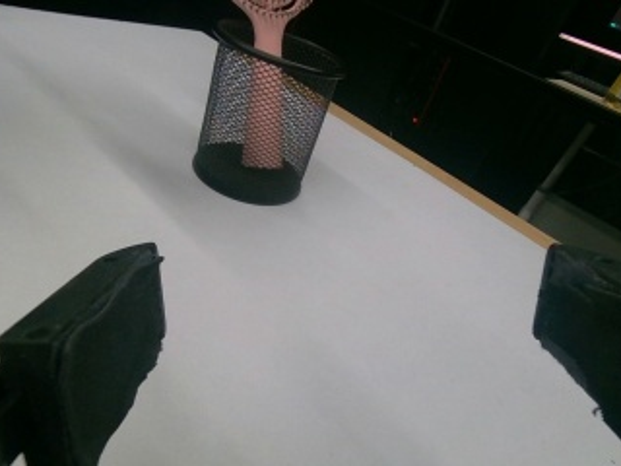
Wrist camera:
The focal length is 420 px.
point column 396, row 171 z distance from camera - 434 mm
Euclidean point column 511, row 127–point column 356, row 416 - 1609 mm
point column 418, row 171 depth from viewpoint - 455 mm
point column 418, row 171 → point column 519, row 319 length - 212 mm
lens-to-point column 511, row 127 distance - 1545 mm
